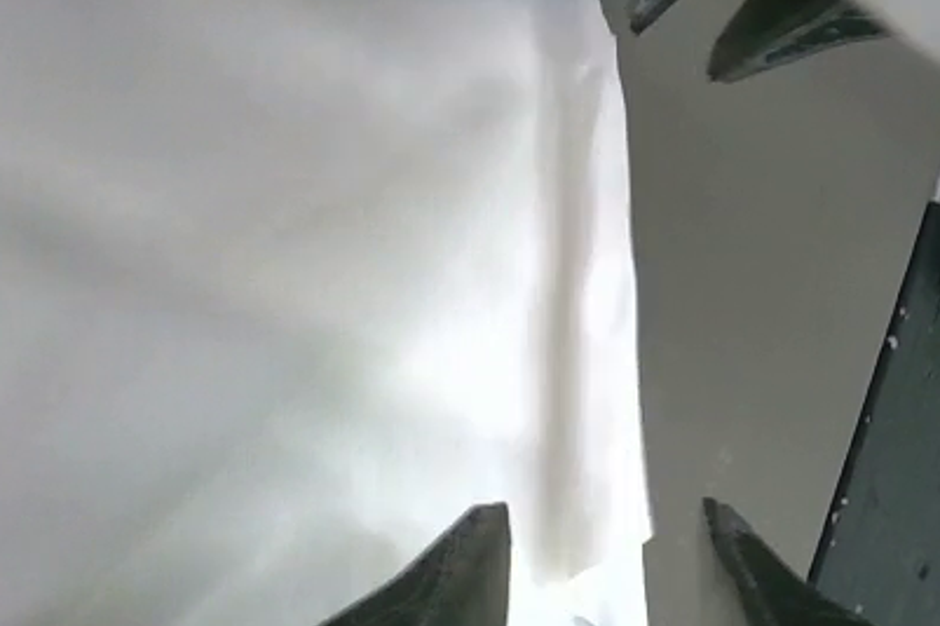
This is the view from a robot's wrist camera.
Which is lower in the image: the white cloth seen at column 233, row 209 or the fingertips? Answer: In the image, the fingertips appear lower than the white cloth seen at column 233, row 209.
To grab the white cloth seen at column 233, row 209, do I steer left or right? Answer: Easy: left.
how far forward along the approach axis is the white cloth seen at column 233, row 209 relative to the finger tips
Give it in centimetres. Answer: Roughly 4.4 cm.
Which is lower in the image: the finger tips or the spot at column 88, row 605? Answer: The spot at column 88, row 605 is lower in the image.
